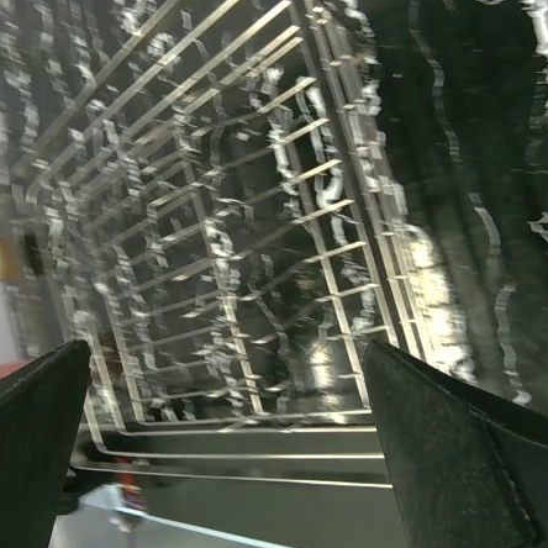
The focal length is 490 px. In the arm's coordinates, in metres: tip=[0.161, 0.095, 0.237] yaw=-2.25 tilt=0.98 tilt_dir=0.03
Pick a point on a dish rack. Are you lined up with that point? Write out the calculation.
Dish rack: at (210, 198)
Where the gripper would land, going straight down: (473, 269)
Error right in the picture ≈ -0.238 m
Error up in the picture ≈ 0.046 m
Picture right, in the arm's axes = (cos(yaw), sin(yaw)) = (cos(-2.25), sin(-2.25)) = (-0.628, -0.778)
Picture up, in the arm's axes = (-sin(yaw), cos(yaw)) = (0.778, -0.628)
Move = error right · picture right + error up · picture up = -0.238 · (-0.628, -0.778) + 0.046 · (0.778, -0.628) = (0.185, 0.156) m
New position = tip + move = (0.161, 0.095) + (0.185, 0.156) = (0.346, 0.251) m
Length of the move = √(0.185² + 0.156²) = 0.242 m
Lined up (within 0.02 m)? 0.242 ≥ 0.02, so no
